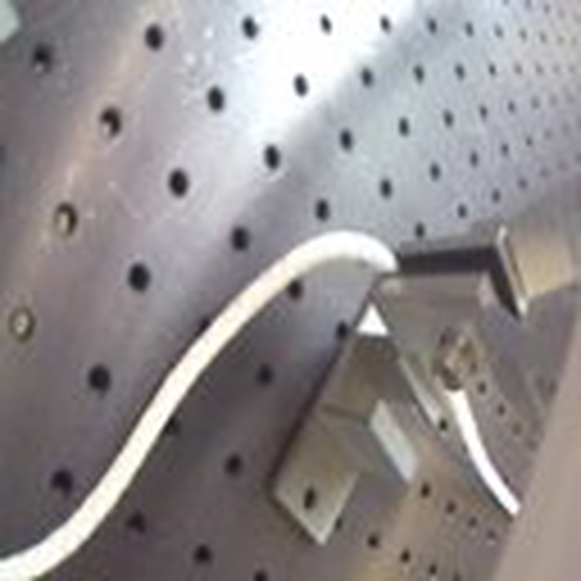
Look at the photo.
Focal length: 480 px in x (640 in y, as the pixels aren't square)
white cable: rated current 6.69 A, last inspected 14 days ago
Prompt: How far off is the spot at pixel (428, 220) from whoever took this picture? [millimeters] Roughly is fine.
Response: ~202 mm

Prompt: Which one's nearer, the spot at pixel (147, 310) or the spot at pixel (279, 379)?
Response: the spot at pixel (147, 310)

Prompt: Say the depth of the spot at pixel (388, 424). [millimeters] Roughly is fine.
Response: ~147 mm

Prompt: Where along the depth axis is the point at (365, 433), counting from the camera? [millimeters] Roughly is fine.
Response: ~148 mm

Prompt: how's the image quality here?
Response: Blurry and low-res, with bright glare

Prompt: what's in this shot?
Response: A white cable runs to a metal bracket assembly mounted on a metal plate full of holes.

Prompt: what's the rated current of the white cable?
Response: The white cable is rated for 6.69 A.

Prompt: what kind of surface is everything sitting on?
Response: It's a shiny grey metal plate with a regular grid of holes.

